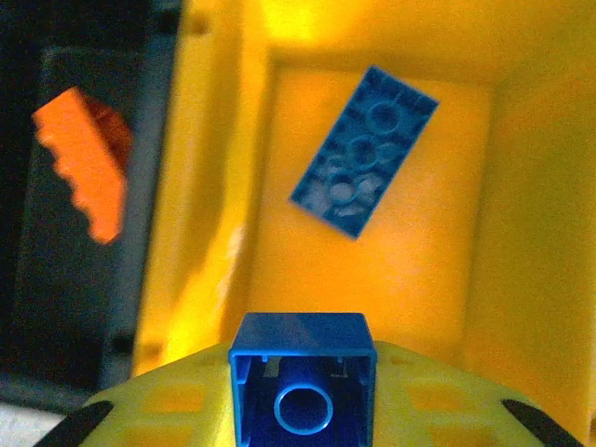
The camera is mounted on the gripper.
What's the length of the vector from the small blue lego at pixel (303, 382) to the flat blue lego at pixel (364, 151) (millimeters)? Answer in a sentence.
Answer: The 3D distance between the small blue lego at pixel (303, 382) and the flat blue lego at pixel (364, 151) comes to 94 mm.
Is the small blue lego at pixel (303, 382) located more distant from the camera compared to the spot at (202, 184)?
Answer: No
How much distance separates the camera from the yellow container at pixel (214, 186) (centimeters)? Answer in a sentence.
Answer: The z-distance from the camera to the yellow container at pixel (214, 186) is 11.0 cm.
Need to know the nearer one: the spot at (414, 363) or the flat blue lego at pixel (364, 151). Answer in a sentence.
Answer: The nearer to the camera, of the spot at (414, 363) and the flat blue lego at pixel (364, 151), is the spot at (414, 363).
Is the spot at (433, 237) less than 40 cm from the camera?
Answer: Yes
